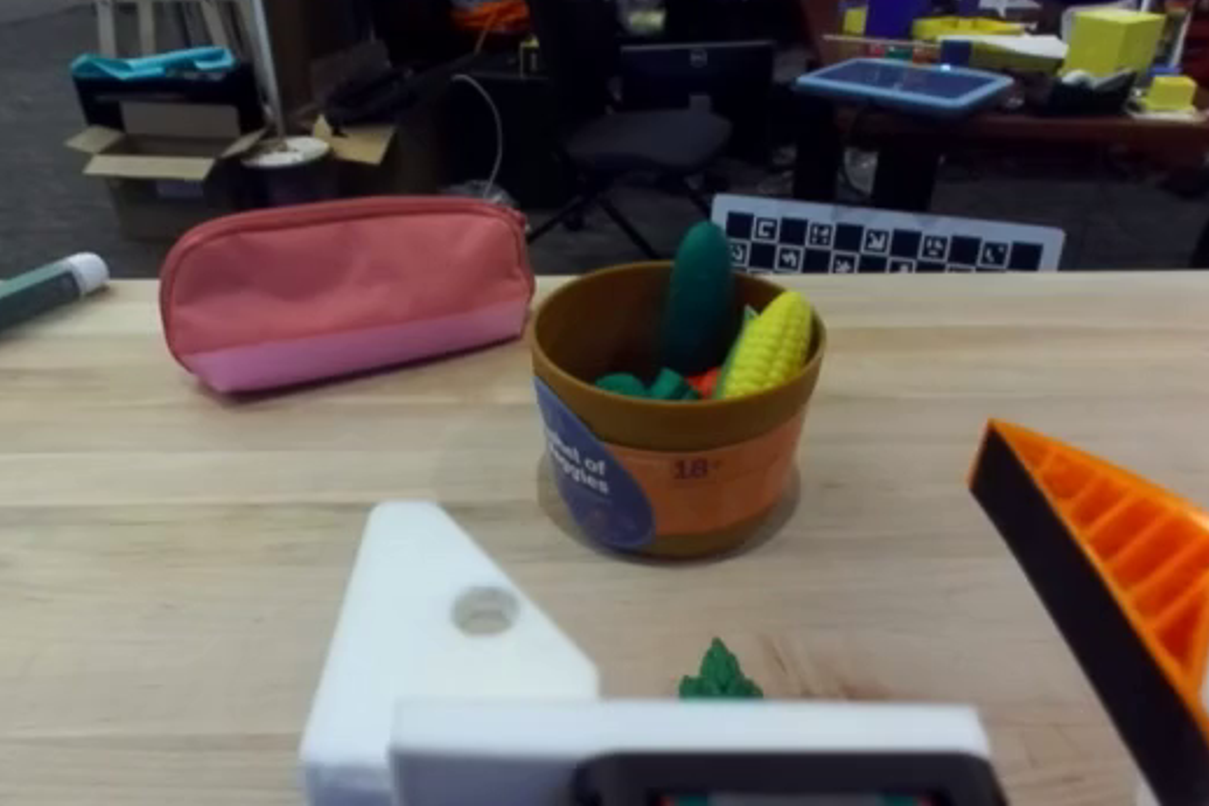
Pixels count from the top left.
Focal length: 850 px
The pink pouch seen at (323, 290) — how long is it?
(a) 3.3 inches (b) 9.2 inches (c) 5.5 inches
b
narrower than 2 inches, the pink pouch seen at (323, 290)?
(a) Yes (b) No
b
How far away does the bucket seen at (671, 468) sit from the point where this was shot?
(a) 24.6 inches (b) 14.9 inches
b
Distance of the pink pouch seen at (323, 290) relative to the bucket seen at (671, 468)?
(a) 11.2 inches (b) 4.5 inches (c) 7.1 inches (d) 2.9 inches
a
